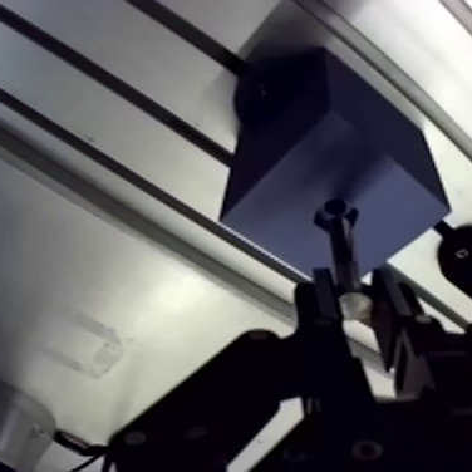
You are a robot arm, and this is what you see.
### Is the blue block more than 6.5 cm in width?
yes

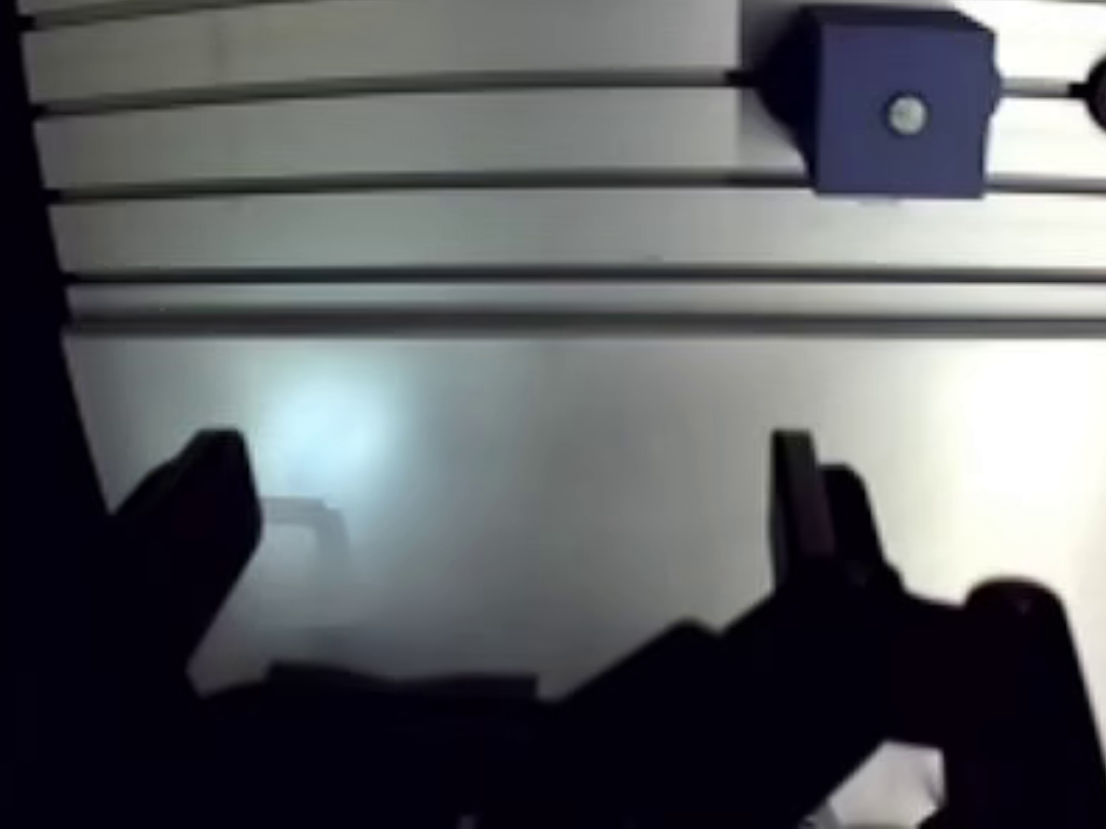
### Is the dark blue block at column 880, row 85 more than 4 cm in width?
yes

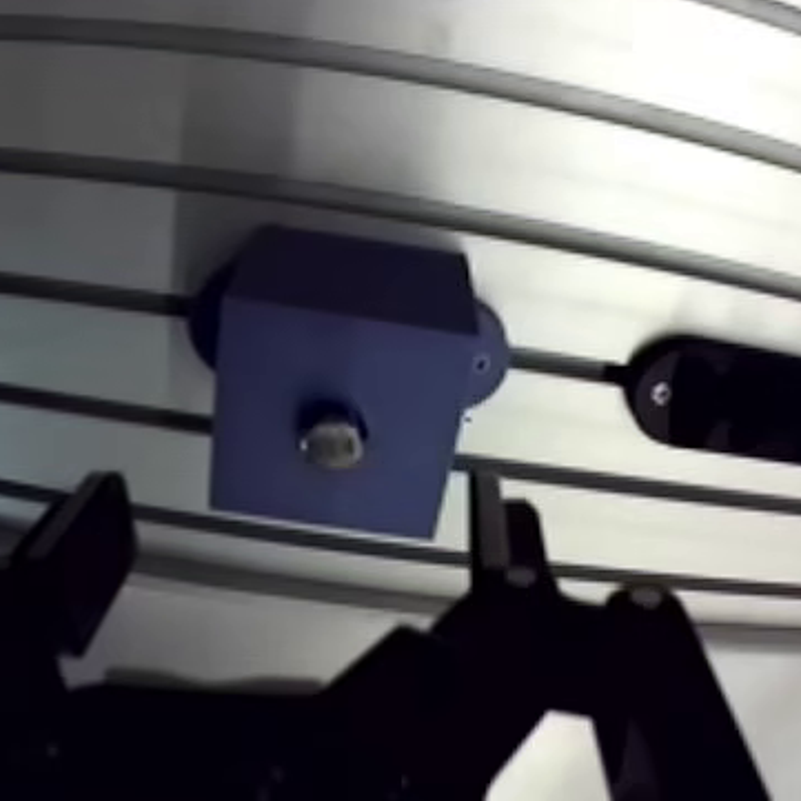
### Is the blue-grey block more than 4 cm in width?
yes

